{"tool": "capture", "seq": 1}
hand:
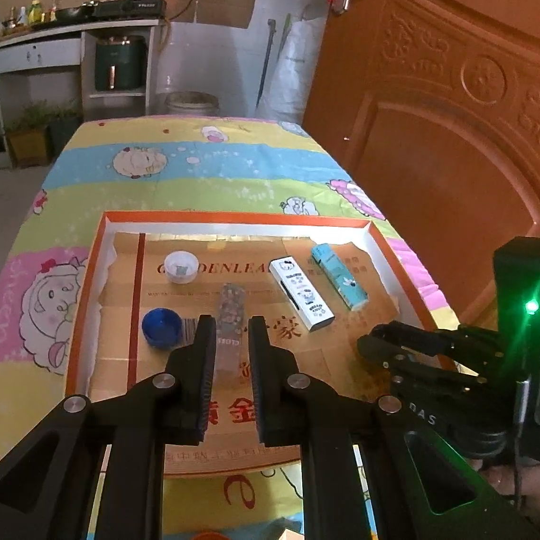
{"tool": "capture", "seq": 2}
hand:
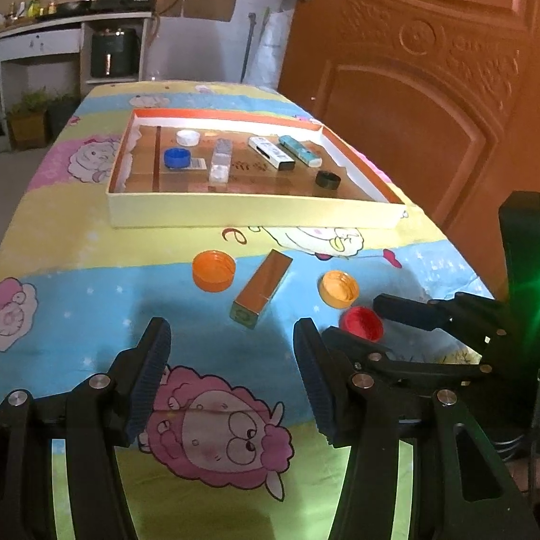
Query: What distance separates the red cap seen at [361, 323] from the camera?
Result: 7.5 in from the camera.
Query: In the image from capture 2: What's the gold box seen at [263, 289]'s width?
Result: Looks like 0.7 in.
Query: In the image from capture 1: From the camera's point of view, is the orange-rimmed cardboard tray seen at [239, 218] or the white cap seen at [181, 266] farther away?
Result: the orange-rimmed cardboard tray
